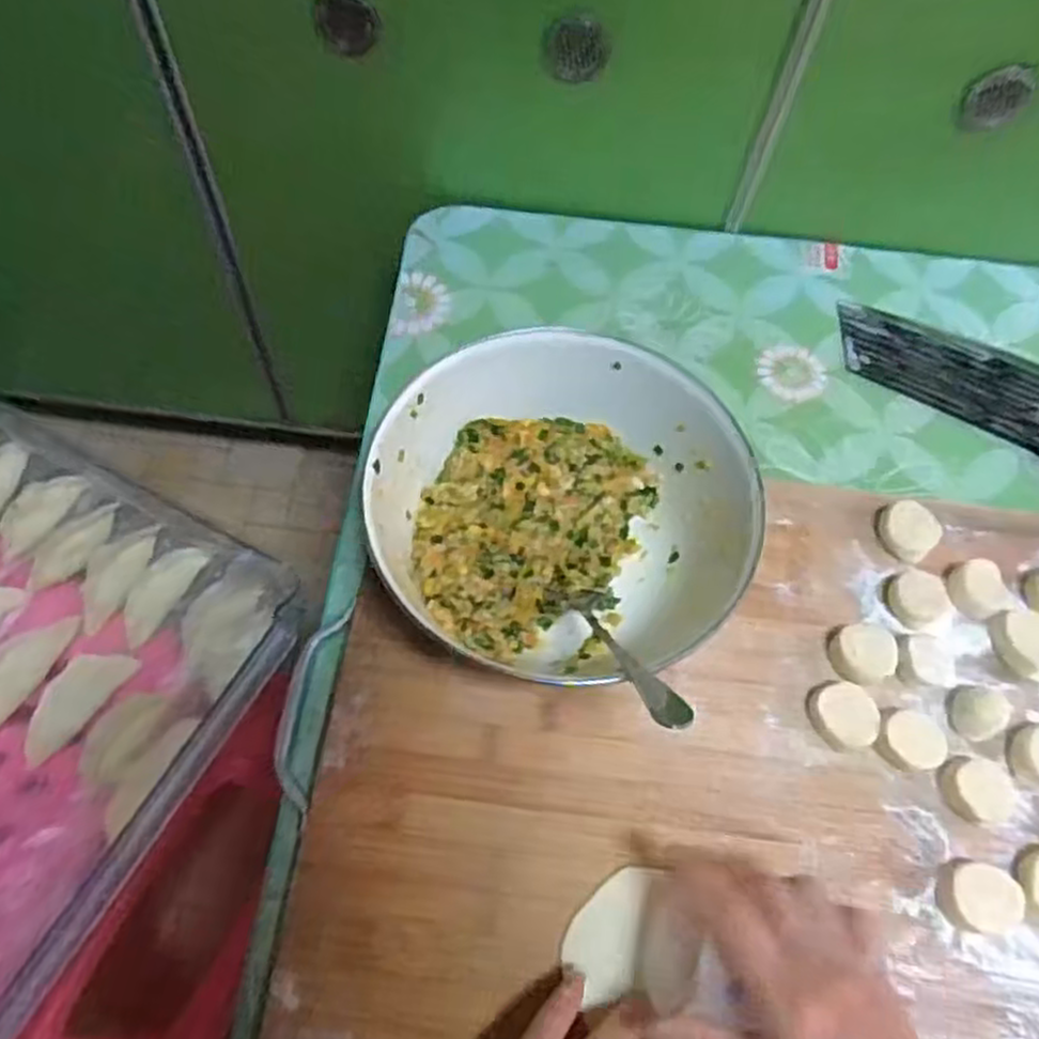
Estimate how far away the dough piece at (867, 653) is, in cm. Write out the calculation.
Endpoints: (827, 653), (898, 653)
Actual span: about 4.1 cm
Span in the image = 898 - 827 = 71 px
Focal length: about 810 px
Depth = focal length * actual span / span in the image = 810 * 4.1 / 71 = 46.8 cm
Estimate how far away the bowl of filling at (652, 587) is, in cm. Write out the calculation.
Endpoints: (361, 507), (764, 507)
Actual span: about 22.8 cm
Span in the image = 764 - 361 = 403 px
Depth = focal length * actual span / span in the image = 810 * 22.8 / 403 = 45.8 cm
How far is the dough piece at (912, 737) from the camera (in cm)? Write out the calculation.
Endpoints: (876, 740), (947, 740)
Actual span: about 3.8 cm
Span in the image = 947 - 876 = 71 px
Depth = focal length * actual span / span in the image = 810 * 3.8 / 71 = 43.4 cm
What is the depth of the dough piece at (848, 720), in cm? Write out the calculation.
Endpoints: (808, 716), (881, 716)
Actual span: about 4.0 cm
Span in the image = 881 - 808 = 73 px
Depth = focal length * actual span / span in the image = 810 * 4.0 / 73 = 44.4 cm
